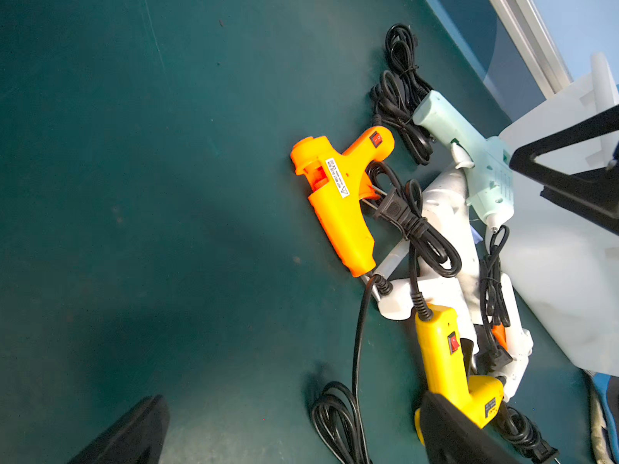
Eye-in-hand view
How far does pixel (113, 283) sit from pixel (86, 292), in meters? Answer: 0.011 m
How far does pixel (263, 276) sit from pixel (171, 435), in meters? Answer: 0.085 m
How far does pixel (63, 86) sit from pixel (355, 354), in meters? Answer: 0.209 m
